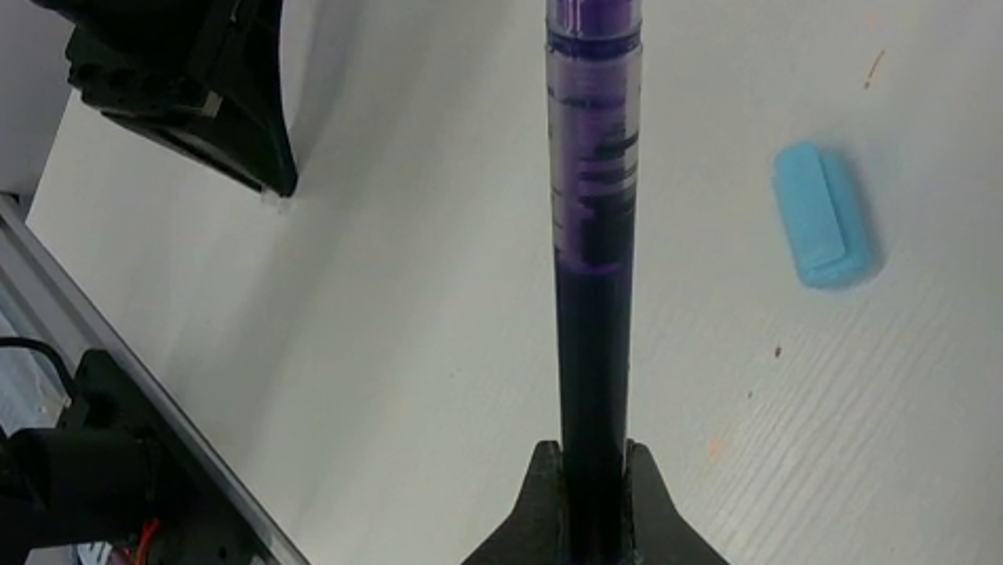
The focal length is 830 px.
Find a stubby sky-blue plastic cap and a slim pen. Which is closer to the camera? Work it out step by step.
Stubby sky-blue plastic cap: pixel (824, 216), depth ≈ 25.8 cm
Slim pen: pixel (591, 222), depth ≈ 9.1 cm
Comparison: 9.1 < 25.8
Answer: slim pen
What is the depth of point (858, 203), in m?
0.268
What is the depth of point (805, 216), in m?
0.261
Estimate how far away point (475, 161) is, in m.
0.359
